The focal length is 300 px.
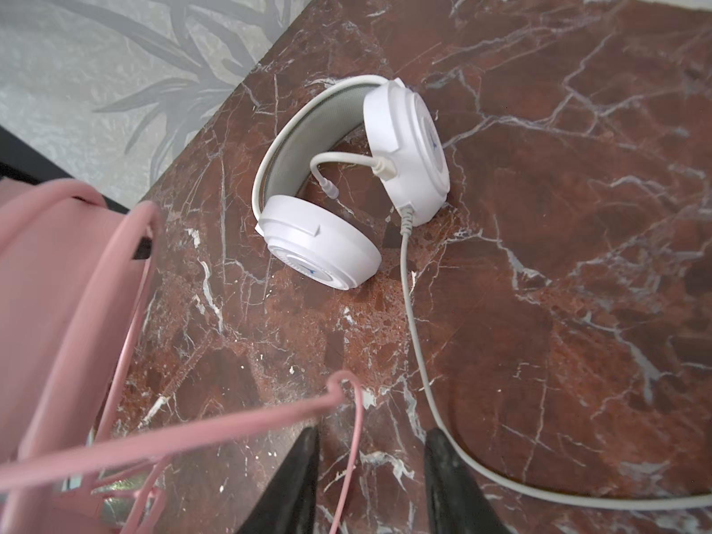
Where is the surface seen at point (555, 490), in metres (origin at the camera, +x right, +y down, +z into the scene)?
(0.113, 0.118, 0.164)

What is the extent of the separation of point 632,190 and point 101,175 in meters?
0.781

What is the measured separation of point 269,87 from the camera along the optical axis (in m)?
0.491

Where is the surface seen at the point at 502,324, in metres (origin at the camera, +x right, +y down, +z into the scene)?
(0.103, 0.038, 0.206)

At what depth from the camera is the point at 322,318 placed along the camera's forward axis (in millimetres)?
283

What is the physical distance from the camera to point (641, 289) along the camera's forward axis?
17.4cm

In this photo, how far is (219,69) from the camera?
0.577 meters

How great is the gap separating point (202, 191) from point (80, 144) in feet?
0.877

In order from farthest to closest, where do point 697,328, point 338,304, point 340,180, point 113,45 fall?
1. point 113,45
2. point 340,180
3. point 338,304
4. point 697,328

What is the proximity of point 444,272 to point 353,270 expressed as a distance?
7.7 cm

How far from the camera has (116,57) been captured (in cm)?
50.4

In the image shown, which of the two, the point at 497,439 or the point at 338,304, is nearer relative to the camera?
the point at 497,439

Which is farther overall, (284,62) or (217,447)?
(284,62)

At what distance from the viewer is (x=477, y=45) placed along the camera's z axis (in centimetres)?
30.5

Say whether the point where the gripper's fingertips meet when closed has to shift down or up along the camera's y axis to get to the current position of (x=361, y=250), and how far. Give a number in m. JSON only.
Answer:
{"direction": "up", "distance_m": 0.062}

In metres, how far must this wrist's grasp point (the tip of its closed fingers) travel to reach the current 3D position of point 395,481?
0.144

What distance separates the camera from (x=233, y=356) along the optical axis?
12.72 inches

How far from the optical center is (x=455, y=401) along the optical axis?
0.669ft

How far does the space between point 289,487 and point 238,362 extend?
0.272 m

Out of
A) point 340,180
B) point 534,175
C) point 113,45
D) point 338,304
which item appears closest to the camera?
point 534,175

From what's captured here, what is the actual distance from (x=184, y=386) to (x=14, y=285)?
288 millimetres

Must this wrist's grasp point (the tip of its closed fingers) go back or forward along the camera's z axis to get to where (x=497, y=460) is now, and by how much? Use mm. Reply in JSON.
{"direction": "forward", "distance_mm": 87}

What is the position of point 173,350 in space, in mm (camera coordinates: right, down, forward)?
(-221, 95, 376)

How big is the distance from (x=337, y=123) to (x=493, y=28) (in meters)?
0.183

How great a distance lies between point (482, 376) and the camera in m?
0.201

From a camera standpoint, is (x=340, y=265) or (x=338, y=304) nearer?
(x=340, y=265)

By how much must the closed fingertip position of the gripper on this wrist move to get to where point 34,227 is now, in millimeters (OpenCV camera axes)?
(-118, -64, 19)
